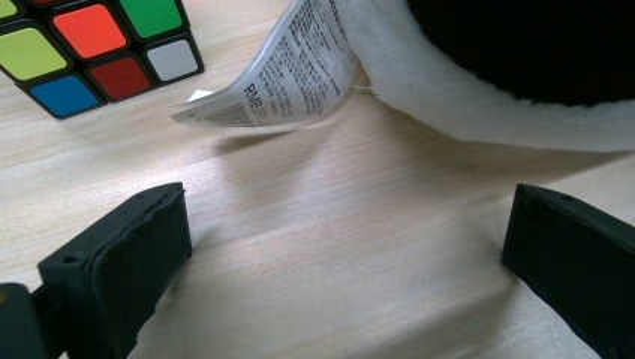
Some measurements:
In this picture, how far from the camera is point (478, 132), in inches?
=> The camera is 2.9 inches from point (478, 132).
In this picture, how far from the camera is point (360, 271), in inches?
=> The camera is 3.7 inches from point (360, 271).
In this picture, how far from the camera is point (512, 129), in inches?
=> The camera is 2.7 inches from point (512, 129).
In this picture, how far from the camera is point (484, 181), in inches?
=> The camera is 4.2 inches from point (484, 181).
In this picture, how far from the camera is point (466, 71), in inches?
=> The camera is 2.5 inches from point (466, 71).
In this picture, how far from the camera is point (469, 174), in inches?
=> The camera is 4.3 inches from point (469, 174).
